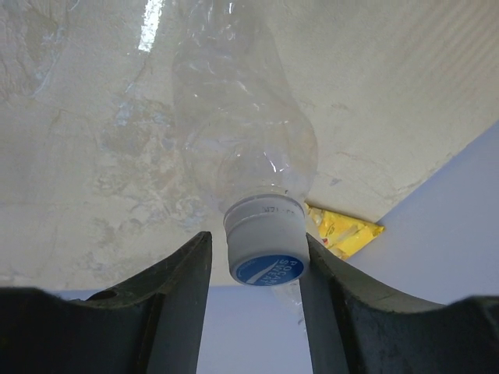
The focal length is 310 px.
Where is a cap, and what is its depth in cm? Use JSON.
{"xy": [263, 225], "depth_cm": 11.4}
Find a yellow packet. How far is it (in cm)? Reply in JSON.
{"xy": [345, 234], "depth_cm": 53.7}
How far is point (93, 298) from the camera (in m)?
0.043
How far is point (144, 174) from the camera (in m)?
0.343
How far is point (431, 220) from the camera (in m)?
0.503
